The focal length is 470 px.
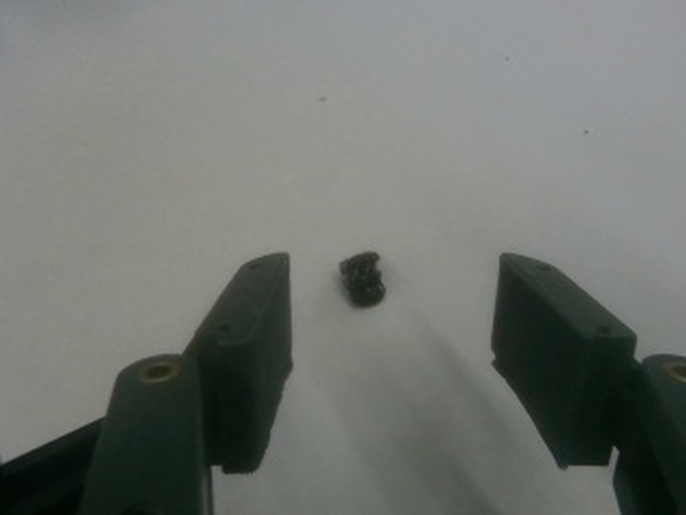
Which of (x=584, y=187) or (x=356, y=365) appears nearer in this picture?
(x=356, y=365)

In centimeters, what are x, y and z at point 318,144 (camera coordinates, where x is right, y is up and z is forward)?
(-0.9, 4.3, 17.9)

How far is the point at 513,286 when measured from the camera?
8.9 cm

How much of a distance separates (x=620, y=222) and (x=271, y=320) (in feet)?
0.425

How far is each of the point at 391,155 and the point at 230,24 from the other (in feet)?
0.400

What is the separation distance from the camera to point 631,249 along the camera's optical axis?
5.77 inches

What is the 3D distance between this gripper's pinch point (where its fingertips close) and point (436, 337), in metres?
0.030

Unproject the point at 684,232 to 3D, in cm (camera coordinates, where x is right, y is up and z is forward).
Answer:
(11.2, 0.8, 15.0)

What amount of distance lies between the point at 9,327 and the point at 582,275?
0.174 metres

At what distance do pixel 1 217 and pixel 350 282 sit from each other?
5.03 inches

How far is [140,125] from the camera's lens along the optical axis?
7.50 inches

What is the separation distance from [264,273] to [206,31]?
0.617 ft

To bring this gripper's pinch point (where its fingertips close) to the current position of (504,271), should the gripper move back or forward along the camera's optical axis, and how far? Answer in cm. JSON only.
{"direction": "back", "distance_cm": 2.0}

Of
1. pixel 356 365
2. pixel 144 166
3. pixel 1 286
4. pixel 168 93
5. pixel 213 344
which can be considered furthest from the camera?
pixel 168 93

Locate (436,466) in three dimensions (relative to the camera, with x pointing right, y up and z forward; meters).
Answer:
(0.023, -0.051, 0.113)

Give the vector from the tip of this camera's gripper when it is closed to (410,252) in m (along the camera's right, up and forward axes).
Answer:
(0.010, 0.008, 0.037)

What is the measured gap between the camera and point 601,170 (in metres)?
0.167

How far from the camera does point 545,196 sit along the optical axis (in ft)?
0.527

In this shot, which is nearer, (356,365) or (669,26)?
(356,365)

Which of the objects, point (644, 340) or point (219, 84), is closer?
point (644, 340)

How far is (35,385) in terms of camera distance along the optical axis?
129 millimetres

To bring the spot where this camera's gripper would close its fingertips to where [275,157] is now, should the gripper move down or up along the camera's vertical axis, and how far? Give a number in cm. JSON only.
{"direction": "up", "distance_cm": 4.4}

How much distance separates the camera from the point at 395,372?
0.127m

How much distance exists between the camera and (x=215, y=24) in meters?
0.233

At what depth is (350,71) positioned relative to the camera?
205mm

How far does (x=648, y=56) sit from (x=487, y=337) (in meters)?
0.165

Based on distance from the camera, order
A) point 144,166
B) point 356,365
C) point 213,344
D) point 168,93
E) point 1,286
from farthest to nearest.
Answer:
point 168,93 → point 144,166 → point 1,286 → point 356,365 → point 213,344
